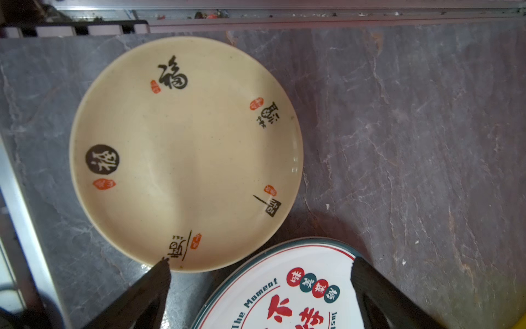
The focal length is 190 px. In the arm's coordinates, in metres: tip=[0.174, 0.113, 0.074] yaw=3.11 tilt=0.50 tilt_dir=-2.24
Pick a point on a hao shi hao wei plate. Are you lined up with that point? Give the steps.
Hao shi hao wei plate: pixel (187, 146)
Where the gripper would land: (239, 224)
Gap right in the picture ≈ -0.038 m
Gap up in the picture ≈ 0.059 m
Picture right, in the arm's axes = (cos(yaw), sin(yaw)) = (cos(3.11), sin(3.11)) = (-1.000, 0.032)
Picture up, in the arm's axes = (-sin(yaw), cos(yaw)) = (-0.032, -1.000)
Move = gap right × picture right + gap up × picture up = -0.038 × (-1.000, 0.032) + 0.059 × (-0.032, -1.000) = (0.036, -0.060) m
New position = tip + move = (0.174, 0.113) + (0.036, -0.060) = (0.210, 0.053) m
Distance to move = √(0.036² + (-0.060)²) = 0.070 m
Lined up (within 0.02 m)? 0.070 ≥ 0.02, so no
